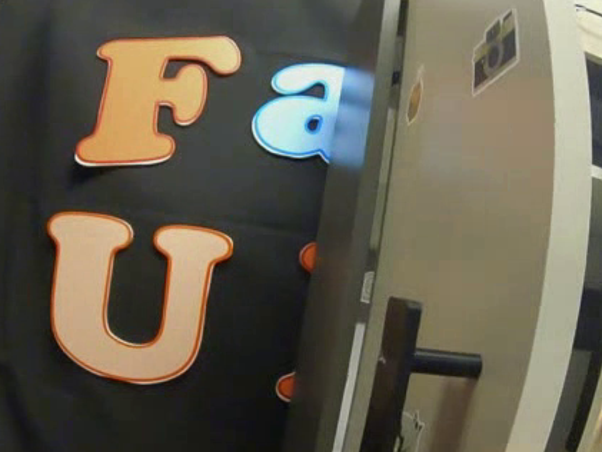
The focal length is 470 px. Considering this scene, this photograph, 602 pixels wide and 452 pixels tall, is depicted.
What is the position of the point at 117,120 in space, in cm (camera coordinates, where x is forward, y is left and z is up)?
(76.5, 32.6, 22.6)

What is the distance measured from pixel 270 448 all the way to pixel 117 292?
42.1cm

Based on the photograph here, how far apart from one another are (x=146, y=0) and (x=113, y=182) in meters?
0.456

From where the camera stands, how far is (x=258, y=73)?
0.811m

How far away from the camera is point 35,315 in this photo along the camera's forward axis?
70.9 centimetres

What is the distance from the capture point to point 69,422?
2.258 feet

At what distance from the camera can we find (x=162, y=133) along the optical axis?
77.2 centimetres

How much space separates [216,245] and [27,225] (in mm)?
356

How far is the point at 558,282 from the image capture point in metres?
0.123

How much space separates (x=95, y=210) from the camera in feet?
2.430

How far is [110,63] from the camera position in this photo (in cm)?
77.8

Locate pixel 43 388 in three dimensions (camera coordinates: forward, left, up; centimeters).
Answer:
(69.3, 47.7, -31.8)

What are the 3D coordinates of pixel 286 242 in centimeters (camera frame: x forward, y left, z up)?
(77.1, 2.4, -3.1)

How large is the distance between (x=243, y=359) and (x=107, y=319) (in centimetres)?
25.0

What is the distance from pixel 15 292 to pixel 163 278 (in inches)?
11.49

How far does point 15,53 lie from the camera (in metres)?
0.754

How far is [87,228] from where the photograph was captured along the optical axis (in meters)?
0.729

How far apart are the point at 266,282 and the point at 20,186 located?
0.501 m
